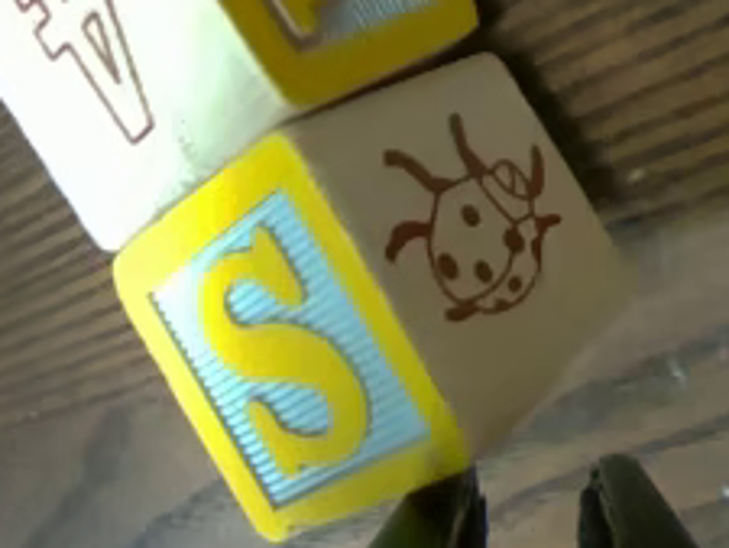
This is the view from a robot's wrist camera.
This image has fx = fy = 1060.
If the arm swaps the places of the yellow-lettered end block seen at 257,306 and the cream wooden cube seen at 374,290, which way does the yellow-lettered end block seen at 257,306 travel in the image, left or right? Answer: right
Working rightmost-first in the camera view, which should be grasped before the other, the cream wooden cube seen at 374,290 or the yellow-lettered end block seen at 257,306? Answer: the cream wooden cube
